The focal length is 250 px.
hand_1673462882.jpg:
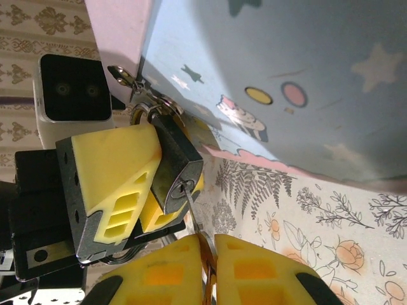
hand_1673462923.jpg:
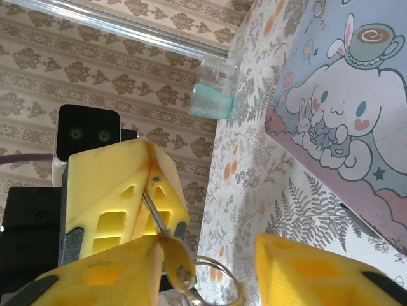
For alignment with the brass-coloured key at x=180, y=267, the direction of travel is left.
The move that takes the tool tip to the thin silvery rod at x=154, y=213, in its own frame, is 0.021 meters to the left, 0.009 meters up and 0.008 meters forward.
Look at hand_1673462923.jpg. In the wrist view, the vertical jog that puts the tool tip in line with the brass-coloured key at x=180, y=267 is 0.011 meters down.
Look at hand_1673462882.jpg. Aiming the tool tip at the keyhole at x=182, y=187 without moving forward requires 0.010 meters to the left and 0.016 meters up.
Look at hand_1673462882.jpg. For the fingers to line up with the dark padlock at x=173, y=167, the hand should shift 0.013 meters to the left.
